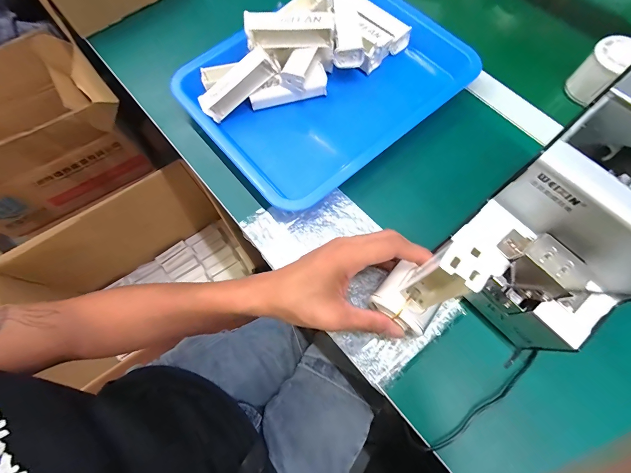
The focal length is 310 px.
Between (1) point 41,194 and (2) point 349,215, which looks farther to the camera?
(1) point 41,194

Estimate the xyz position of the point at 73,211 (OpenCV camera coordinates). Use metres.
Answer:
(-0.635, -0.066, 0.803)

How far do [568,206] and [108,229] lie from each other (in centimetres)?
90.1

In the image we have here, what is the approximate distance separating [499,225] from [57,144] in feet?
2.639

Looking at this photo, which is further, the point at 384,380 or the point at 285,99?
the point at 285,99

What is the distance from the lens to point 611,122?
0.257 meters

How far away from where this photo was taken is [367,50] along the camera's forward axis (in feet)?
1.300

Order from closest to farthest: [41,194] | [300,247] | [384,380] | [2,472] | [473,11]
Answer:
[2,472] → [384,380] → [300,247] → [473,11] → [41,194]

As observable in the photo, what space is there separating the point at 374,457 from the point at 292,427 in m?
0.678

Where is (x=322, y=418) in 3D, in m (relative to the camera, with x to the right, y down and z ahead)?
(0.009, 0.233, 0.390)

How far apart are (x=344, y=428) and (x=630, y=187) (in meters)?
0.383

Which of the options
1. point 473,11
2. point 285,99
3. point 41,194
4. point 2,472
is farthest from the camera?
point 41,194

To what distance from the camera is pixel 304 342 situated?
0.480 metres

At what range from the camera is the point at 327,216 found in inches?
13.98

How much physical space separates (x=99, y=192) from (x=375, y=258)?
2.732 ft

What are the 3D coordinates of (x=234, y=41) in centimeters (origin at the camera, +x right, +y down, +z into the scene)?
(-11.0, -26.4, 41.4)

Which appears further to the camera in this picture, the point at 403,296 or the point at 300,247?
the point at 300,247

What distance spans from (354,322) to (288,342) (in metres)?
0.233

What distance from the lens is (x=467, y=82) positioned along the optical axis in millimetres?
384

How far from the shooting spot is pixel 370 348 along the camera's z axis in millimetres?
306

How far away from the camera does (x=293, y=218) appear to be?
357mm

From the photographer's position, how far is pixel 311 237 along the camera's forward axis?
34.7 centimetres

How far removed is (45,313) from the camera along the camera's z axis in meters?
0.305
